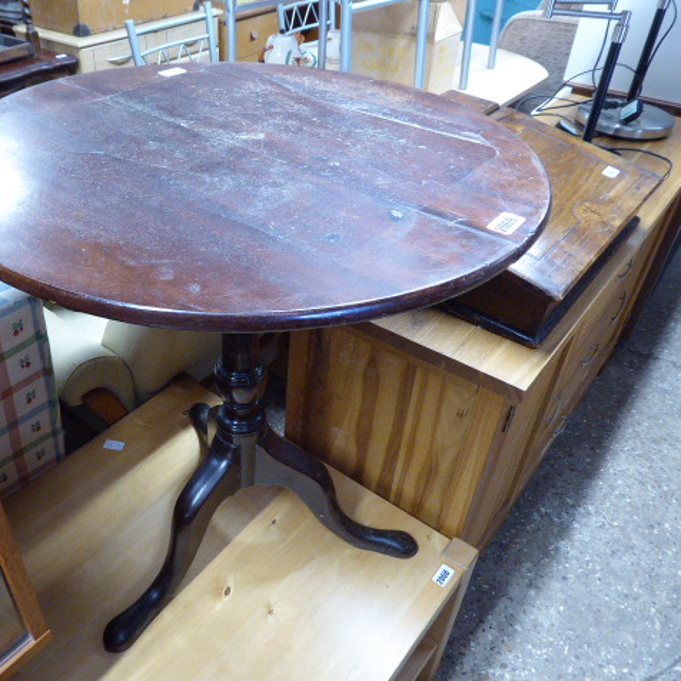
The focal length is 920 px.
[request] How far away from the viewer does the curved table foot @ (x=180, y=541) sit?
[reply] about 148.7 cm
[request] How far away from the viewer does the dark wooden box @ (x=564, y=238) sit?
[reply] about 147.1 cm
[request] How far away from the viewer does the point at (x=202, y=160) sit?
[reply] about 131.6 cm
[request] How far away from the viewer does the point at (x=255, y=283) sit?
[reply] about 106.5 cm
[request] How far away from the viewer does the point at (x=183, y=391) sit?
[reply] about 193.9 cm
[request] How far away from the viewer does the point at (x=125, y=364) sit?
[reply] about 185.4 cm
